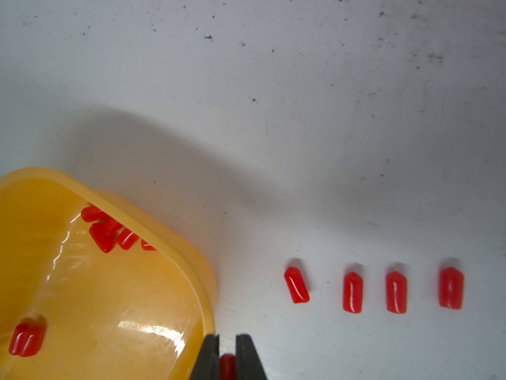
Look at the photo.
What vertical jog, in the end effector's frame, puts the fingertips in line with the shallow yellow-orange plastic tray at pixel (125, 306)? It's 2.4in down.
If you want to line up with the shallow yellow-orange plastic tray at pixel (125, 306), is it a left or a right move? From what I can see, left.
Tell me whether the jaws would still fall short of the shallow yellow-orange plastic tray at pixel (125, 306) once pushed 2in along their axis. Yes
